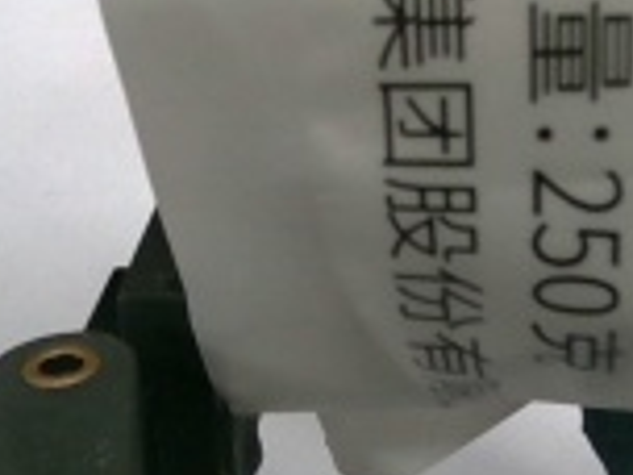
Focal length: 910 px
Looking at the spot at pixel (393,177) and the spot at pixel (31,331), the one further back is the spot at pixel (31,331).
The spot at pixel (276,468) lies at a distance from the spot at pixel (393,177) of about 152 mm.
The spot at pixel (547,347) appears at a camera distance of 67 mm.
